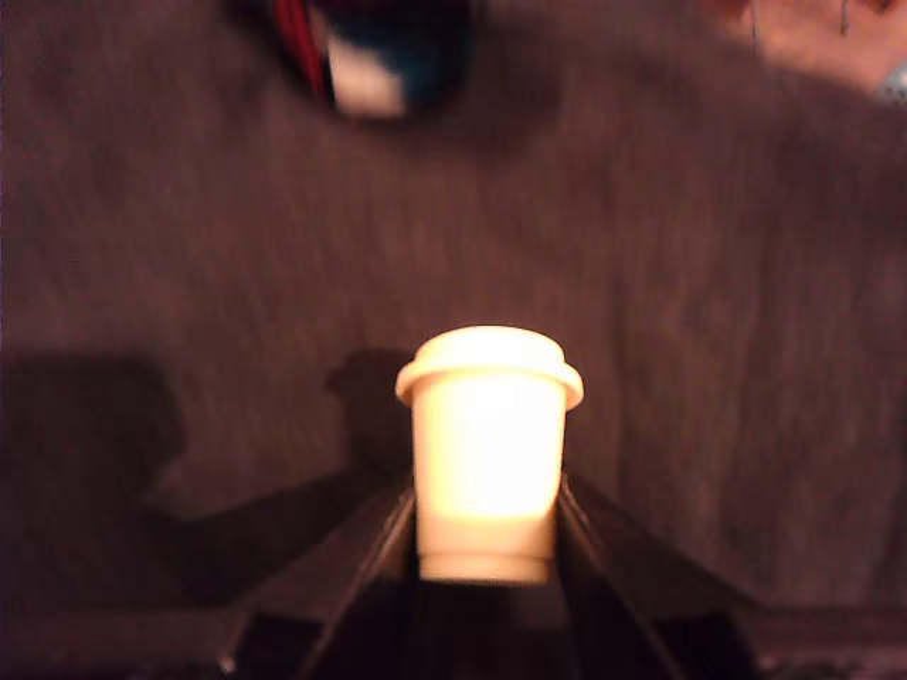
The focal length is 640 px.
[request] How long is it, the cup? (in cm) Roughly is fine.
[reply] Based on the photo, the length of the cup is estimated at 4 cm.
[request] How wide is the cup where the fingers would close on it? (in cm) Roughly is fine.
[reply] In reality, the cup is 3 cm wide.
[request] What's the distance to the cup from the camera position? (in cm) Roughly is fine.
[reply] The camera sees the cup at a depth of 12 cm.
